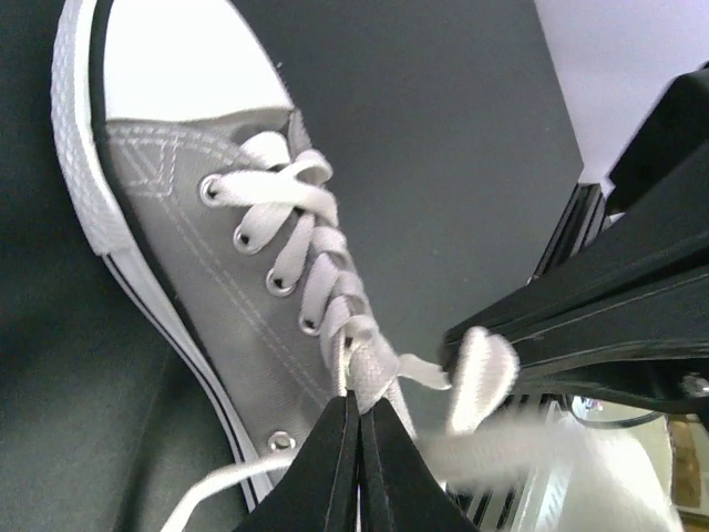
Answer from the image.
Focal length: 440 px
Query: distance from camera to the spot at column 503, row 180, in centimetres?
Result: roughly 39.5 centimetres
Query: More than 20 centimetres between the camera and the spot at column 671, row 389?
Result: no
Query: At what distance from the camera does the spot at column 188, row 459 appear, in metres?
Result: roughly 0.152 metres
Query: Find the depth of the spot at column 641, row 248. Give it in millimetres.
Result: roughly 89 millimetres
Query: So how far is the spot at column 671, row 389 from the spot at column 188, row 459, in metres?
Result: roughly 0.151 metres
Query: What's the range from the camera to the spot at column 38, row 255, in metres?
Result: roughly 0.128 metres
